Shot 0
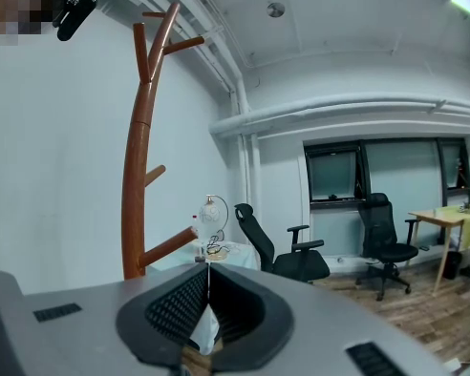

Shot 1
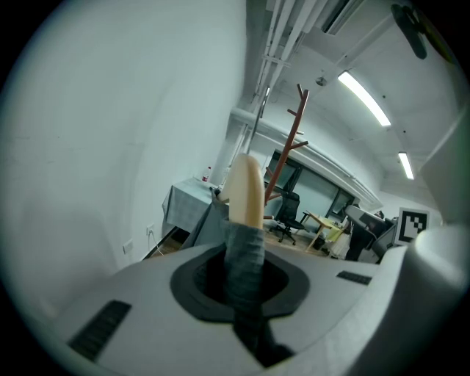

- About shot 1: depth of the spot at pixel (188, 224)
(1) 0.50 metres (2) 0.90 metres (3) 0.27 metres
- (2) 0.90 metres
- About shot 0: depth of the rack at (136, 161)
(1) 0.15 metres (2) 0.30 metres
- (1) 0.15 metres
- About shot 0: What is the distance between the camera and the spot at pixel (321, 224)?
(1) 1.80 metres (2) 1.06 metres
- (1) 1.80 metres
